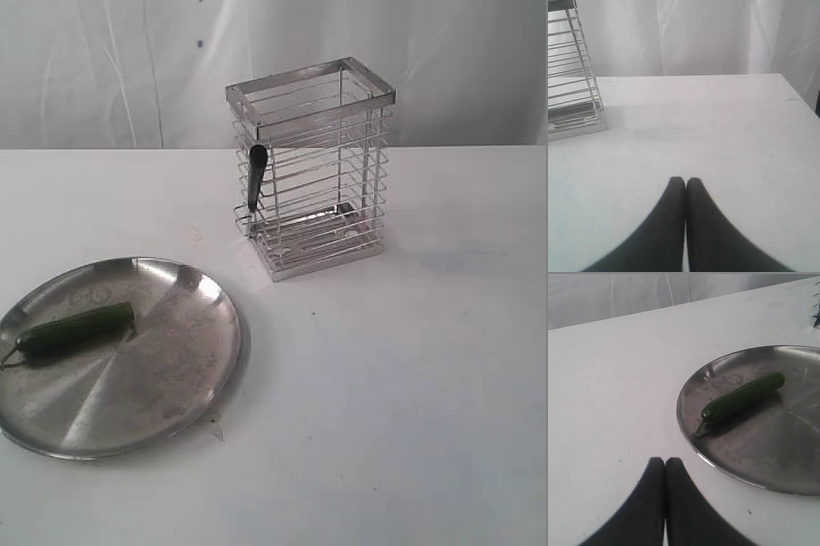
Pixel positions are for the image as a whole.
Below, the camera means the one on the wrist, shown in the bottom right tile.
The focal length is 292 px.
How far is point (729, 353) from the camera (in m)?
0.43
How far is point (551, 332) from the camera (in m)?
0.63
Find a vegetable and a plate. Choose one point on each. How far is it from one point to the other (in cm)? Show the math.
Vegetable: at (741, 397), depth ~ 30.9 cm
Plate: at (781, 456), depth ~ 26.6 cm
Gap in the image plane ~ 5.9 cm
Depth gap = 30.9 - 26.6 = 4.3 cm
Total distance = sqrt(gap in the image plane**2 + depth gap**2) = sqrt(5.9**2 + 4.3**2) = 7.3 cm
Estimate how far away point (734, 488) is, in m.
0.25
